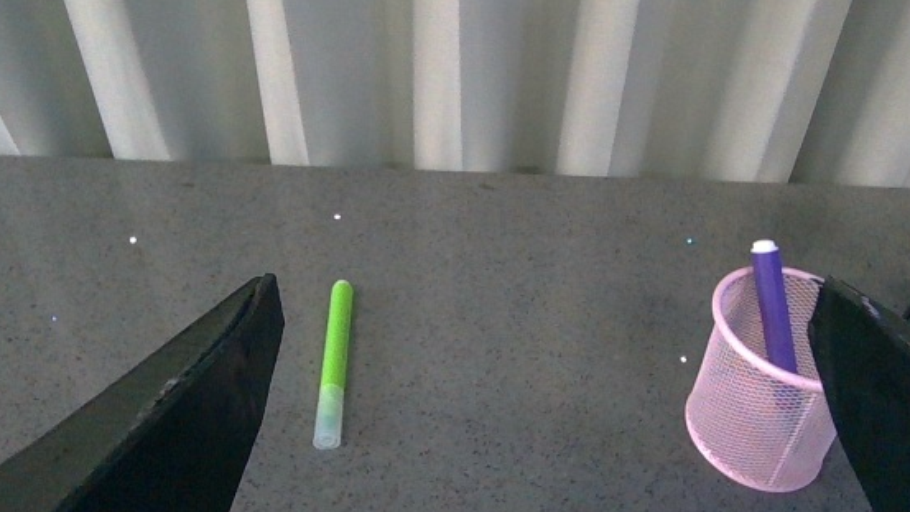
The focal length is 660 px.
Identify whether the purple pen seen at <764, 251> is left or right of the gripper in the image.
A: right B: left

A

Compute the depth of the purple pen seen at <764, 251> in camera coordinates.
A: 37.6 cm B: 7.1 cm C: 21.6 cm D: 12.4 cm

A

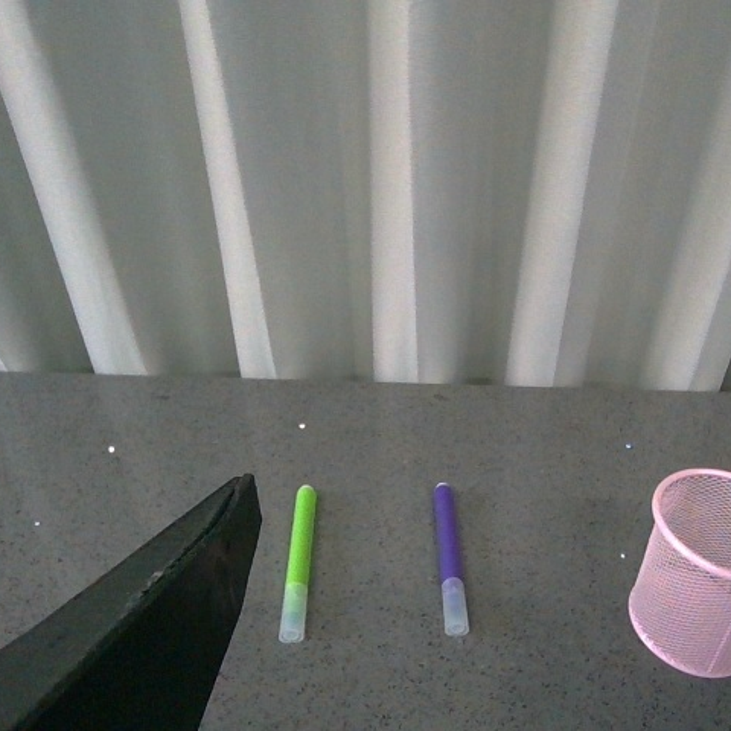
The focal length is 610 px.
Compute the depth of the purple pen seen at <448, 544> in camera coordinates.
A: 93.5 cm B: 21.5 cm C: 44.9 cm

C

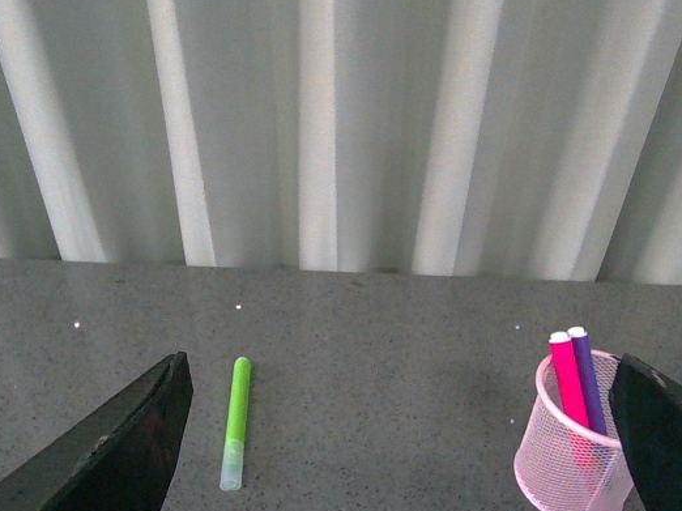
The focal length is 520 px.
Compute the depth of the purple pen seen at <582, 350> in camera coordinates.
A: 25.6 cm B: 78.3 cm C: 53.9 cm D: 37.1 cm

D

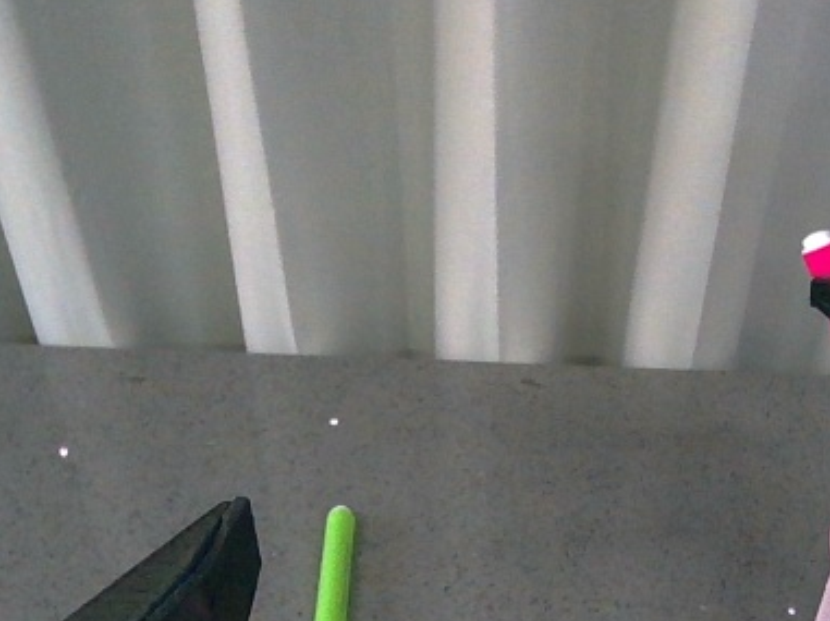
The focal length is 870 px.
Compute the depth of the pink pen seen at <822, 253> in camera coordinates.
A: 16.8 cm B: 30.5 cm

B

